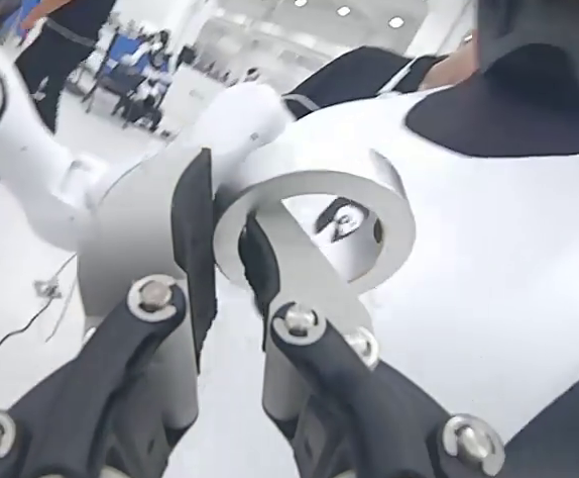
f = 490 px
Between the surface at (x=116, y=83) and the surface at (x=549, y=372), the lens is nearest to the surface at (x=549, y=372).
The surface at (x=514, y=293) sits 25cm from the camera.
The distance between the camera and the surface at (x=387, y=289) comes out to 26cm.
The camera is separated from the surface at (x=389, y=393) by 8cm.
